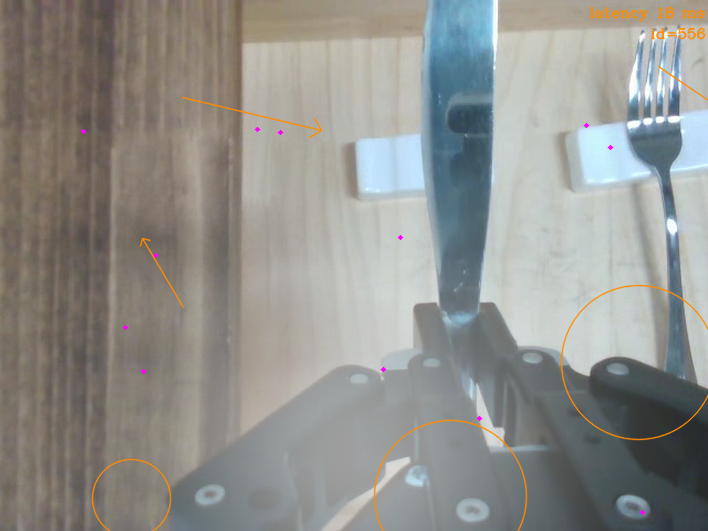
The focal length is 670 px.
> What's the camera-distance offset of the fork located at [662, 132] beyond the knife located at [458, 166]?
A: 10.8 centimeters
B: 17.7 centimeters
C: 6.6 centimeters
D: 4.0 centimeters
B
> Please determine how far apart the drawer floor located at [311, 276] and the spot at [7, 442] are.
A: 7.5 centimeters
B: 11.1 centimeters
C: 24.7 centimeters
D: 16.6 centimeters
D
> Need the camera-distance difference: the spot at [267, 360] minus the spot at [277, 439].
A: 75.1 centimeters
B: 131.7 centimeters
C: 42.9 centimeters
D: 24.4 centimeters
D
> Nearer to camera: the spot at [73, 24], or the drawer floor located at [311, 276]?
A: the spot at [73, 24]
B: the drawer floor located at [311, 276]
A
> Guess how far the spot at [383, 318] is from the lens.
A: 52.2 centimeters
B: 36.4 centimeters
B
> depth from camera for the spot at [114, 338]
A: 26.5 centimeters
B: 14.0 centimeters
A
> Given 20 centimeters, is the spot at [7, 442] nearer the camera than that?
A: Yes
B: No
B
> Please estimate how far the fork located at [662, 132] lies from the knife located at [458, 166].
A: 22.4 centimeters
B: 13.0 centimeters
A
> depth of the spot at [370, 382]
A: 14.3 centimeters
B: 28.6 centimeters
A
